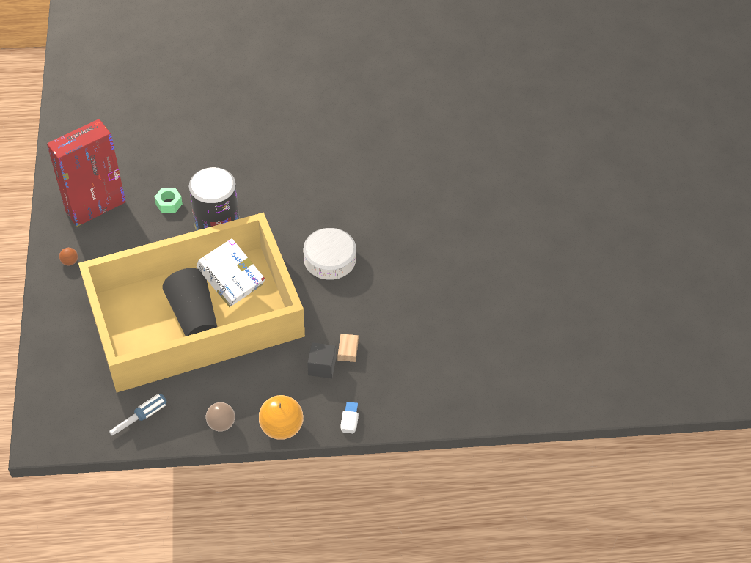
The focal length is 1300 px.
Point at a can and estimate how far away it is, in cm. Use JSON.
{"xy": [213, 197], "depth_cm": 205.1}
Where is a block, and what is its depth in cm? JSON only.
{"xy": [347, 347], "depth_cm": 200.0}
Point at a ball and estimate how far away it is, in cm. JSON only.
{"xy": [68, 256], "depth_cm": 208.2}
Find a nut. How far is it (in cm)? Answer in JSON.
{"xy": [167, 195], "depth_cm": 218.2}
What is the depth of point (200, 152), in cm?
225.2
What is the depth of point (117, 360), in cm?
191.2
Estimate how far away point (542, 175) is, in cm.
223.5
